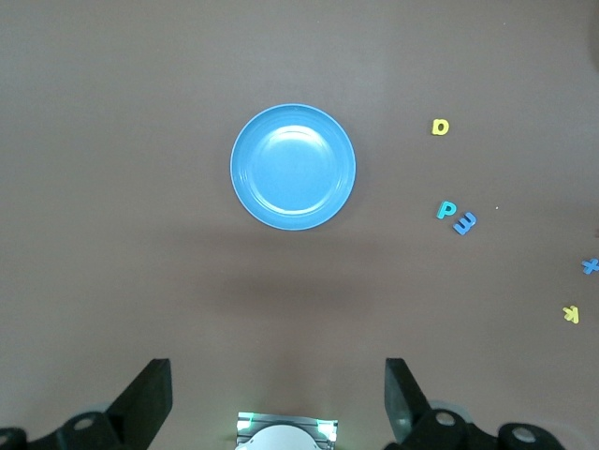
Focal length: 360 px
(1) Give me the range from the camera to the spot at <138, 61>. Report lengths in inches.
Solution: 21.8 in
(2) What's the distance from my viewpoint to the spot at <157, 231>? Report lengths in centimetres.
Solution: 61.2 cm
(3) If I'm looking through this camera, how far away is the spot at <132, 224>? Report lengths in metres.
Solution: 0.610 m
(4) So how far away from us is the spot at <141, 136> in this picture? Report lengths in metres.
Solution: 0.578 m
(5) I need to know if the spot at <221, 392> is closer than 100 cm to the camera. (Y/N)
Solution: Y
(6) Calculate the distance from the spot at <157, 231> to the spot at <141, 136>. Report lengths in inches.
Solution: 6.1 in
